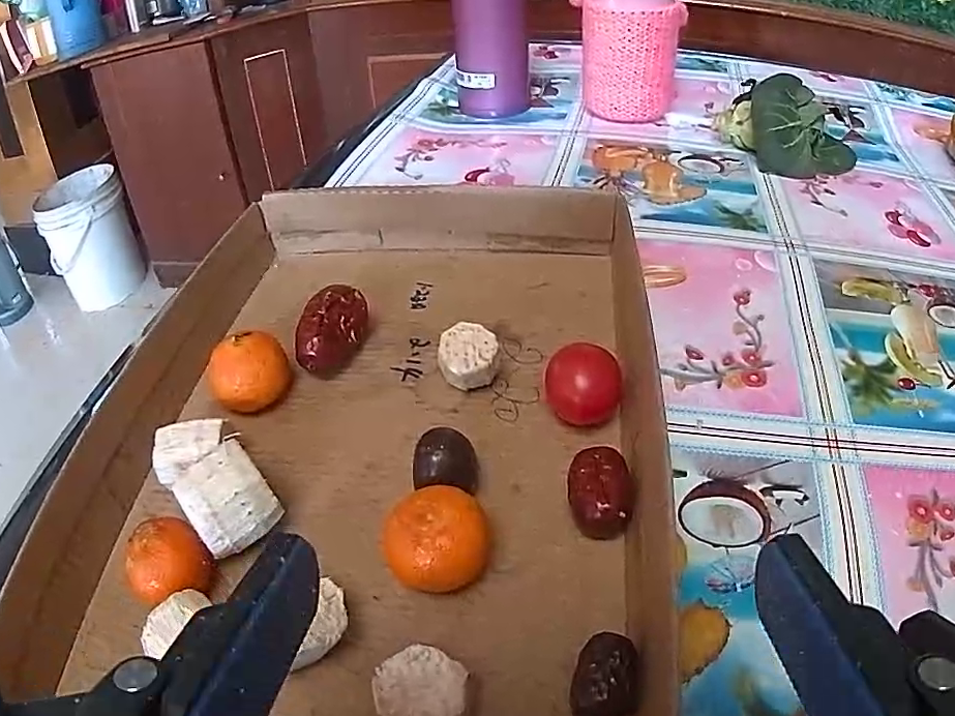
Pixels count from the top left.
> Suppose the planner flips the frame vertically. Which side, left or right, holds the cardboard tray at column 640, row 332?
right
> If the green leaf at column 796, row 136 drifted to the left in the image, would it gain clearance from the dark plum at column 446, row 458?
no
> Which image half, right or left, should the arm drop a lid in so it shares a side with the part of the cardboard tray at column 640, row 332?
right
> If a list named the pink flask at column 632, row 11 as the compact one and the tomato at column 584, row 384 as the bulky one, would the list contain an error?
yes
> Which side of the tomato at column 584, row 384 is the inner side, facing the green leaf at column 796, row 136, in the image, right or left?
right
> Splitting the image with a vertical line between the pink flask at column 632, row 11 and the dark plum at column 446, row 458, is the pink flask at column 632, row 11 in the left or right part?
right
